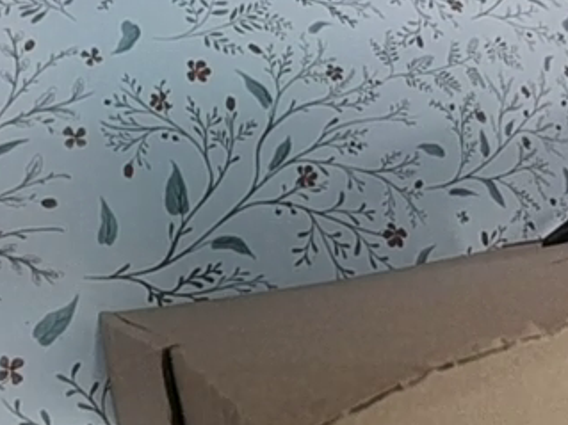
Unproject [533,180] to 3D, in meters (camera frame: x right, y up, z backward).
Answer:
(0.215, 0.025, -0.494)

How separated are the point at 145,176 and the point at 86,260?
60mm

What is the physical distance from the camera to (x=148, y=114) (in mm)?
349

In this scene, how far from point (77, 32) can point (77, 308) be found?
0.547 ft

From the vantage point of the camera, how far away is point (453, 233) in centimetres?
42.9

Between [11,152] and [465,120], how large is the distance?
1.126 ft

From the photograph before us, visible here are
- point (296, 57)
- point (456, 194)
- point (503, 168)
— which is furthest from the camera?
point (503, 168)

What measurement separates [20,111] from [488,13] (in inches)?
17.20

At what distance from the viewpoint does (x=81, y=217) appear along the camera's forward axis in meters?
0.312

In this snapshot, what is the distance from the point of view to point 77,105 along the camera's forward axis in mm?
330

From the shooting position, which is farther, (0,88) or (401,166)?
(401,166)

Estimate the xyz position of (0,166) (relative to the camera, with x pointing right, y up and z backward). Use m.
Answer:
(-0.151, 0.023, -0.299)

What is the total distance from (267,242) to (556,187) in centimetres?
29.5

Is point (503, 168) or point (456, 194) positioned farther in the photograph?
point (503, 168)

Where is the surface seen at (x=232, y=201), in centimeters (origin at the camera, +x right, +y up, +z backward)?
(-3.0, 0.6, -35.6)

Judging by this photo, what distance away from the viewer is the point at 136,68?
353 millimetres

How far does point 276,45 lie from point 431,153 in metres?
0.141

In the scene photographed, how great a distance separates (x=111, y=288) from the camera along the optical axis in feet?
1.012

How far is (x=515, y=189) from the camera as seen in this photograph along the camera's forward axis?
18.80 inches

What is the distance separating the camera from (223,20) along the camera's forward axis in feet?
1.295

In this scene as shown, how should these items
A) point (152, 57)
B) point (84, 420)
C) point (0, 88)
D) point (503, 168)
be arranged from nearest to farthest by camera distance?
1. point (84, 420)
2. point (0, 88)
3. point (152, 57)
4. point (503, 168)

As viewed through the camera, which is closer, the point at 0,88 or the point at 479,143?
the point at 0,88

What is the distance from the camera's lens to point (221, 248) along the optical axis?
0.345 m
